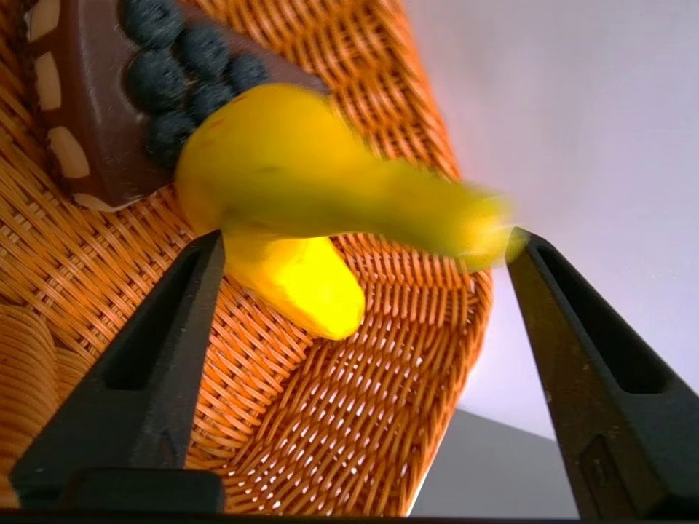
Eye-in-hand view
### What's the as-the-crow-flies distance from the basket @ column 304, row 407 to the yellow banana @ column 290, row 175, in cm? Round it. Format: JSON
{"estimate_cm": 17}

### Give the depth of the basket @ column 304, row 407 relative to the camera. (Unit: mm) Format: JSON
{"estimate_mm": 252}

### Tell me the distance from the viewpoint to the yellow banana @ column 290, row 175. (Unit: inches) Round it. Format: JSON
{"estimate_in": 5}

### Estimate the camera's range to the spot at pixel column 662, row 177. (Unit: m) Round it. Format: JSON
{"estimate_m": 0.25}

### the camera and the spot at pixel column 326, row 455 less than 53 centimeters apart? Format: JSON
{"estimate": true}

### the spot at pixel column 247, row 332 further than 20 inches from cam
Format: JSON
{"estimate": false}

